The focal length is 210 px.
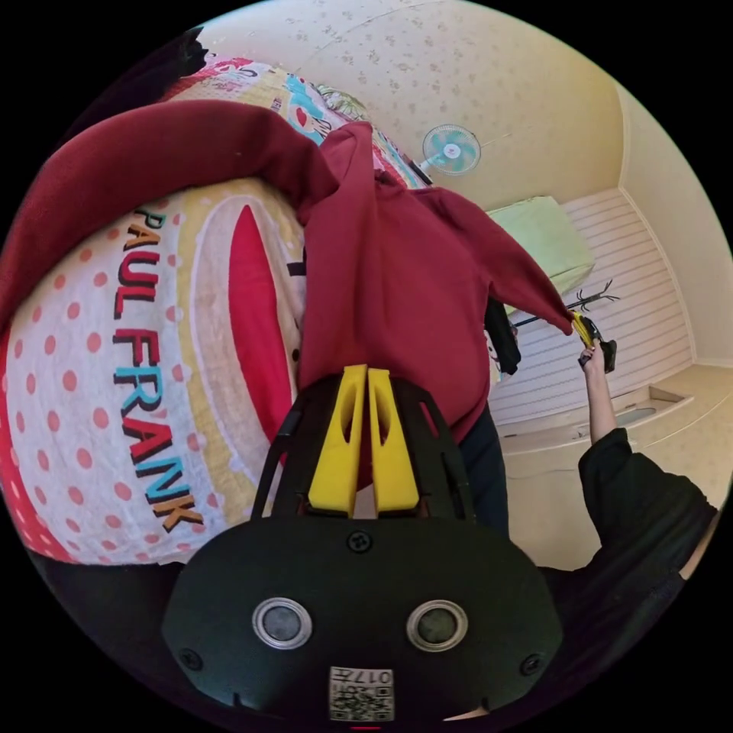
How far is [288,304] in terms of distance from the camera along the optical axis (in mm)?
121

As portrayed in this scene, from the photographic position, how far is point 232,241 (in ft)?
0.324

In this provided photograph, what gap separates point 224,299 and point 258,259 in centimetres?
3.4

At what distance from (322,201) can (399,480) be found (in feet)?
0.651

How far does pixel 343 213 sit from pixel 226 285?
0.341ft

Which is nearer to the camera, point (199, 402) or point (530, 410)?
point (199, 402)

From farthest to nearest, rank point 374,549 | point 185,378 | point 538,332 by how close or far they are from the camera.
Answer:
point 538,332 > point 185,378 > point 374,549

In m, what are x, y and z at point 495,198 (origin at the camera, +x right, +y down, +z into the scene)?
(1.249, -1.743, 1.480)

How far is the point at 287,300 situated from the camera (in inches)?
4.78

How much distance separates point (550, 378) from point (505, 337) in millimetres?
1927

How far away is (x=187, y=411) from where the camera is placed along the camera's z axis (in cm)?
7.3

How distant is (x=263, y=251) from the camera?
0.111 metres

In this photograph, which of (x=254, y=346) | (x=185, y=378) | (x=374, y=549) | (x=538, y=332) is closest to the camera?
(x=374, y=549)

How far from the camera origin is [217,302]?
92 millimetres

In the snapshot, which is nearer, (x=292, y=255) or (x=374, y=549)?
(x=374, y=549)

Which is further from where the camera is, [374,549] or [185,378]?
[185,378]

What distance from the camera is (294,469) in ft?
0.226

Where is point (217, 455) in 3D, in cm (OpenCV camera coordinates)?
(-7.0, 3.8, 8.1)

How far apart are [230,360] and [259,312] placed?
1.22 inches

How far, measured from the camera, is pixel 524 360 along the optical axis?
203.3cm

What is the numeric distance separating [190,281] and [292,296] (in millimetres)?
63

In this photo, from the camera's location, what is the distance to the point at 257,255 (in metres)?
0.108

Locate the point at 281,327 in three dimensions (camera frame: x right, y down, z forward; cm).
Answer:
(-4.9, -2.6, 11.4)
